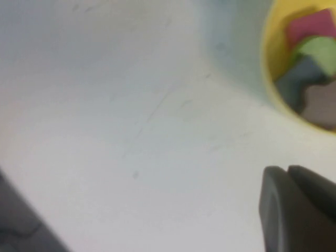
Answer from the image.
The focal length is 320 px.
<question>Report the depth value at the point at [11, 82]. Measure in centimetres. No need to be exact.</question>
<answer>26 centimetres.</answer>
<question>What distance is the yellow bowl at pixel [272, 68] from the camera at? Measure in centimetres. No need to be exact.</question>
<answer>23 centimetres.</answer>
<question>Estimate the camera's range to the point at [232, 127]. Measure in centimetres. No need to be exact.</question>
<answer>25 centimetres.</answer>
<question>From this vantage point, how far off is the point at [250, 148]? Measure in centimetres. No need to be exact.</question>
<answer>24 centimetres.</answer>
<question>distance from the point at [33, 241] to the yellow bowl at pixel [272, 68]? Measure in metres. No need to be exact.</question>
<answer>0.22 metres.</answer>
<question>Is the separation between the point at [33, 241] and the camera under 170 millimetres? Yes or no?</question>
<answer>No.</answer>
